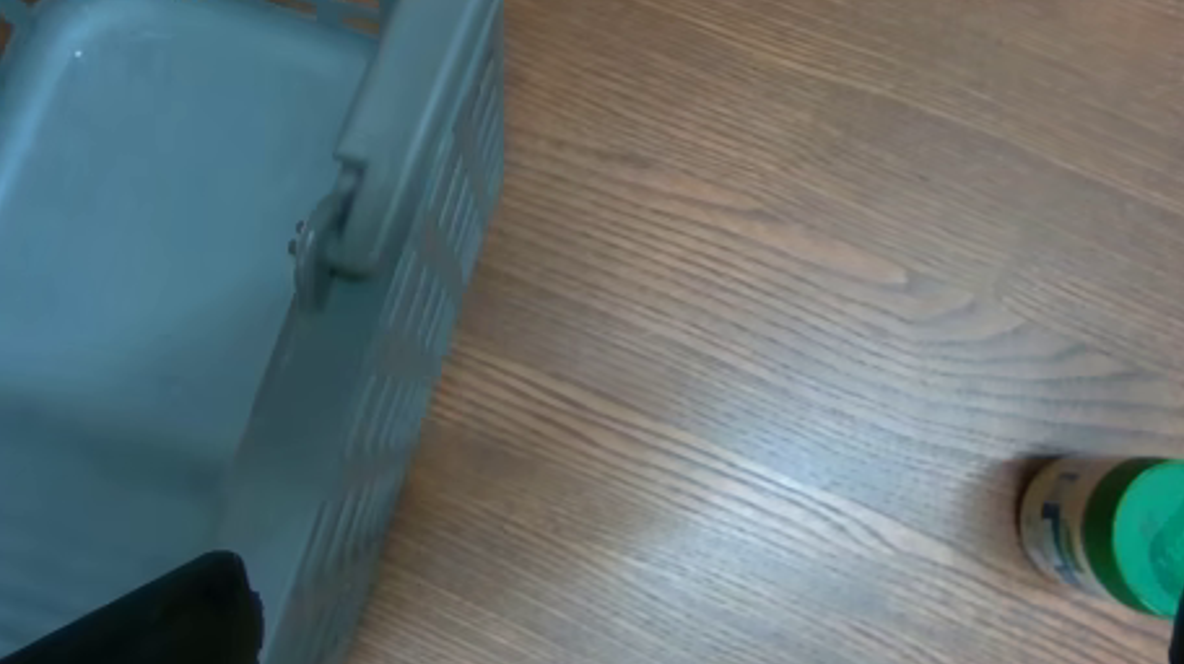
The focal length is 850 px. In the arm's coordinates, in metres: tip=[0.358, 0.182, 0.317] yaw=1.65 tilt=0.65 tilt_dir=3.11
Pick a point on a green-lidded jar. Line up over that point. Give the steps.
Green-lidded jar: at (1122, 520)
Spot straight below the gripper: (613, 496)
Offset right in the picture ≈ 0.172 m
Offset up in the picture ≈ -0.003 m
Picture right, in the arm's axes = (cos(yaw), sin(yaw)) = (cos(1.65), sin(1.65)) = (-0.079, 0.997)
Picture up, in the arm's axes = (-sin(yaw), cos(yaw)) = (-0.997, -0.079)
Move = offset right × picture right + offset up × picture up = 0.172 × (-0.079, 0.997) + (-0.003) × (-0.997, -0.079) = (-0.011, 0.172) m
New position = tip + move = (0.358, 0.182) + (-0.011, 0.172) = (0.347, 0.354) m
Distance to move = √((-0.011)² + 0.172²) = 0.172 m
Lined up to begin with (within 0.02 m)? 0.172 ≥ 0.02, so no
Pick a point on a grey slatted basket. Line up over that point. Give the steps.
Grey slatted basket: at (170, 68)
Spot straight below the gripper: (613, 496)
Offset right in the picture ≈ -0.227 m
Offset up in the picture ≈ 0.209 m
Picture right, in the arm's axes = (cos(yaw), sin(yaw)) = (cos(1.65), sin(1.65)) = (-0.079, 0.997)
Picture up, in the arm's axes = (-sin(yaw), cos(yaw)) = (-0.997, -0.079)
Move = offset right × picture right + offset up × picture up = -0.227 × (-0.079, 0.997) + 0.209 × (-0.997, -0.079) = (-0.190, -0.243) m
New position = tip + move = (0.358, 0.182) + (-0.190, -0.243) = (0.168, -0.061) m
Distance to move = √((-0.190)² + (-0.243)²) = 0.308 m
Lined up to begin with (within 0.02 m)? 0.308 ≥ 0.02, so no
